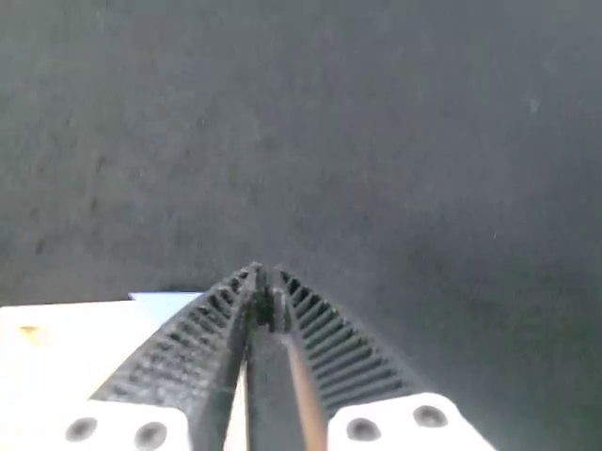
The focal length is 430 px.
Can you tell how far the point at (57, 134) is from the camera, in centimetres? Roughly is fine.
approximately 26 centimetres
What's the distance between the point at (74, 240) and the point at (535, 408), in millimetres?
approximately 248 millimetres
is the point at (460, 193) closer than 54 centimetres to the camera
yep
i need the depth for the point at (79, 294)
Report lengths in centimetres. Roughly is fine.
approximately 23 centimetres
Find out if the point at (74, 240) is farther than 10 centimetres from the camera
yep
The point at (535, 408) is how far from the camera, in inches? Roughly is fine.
approximately 8 inches
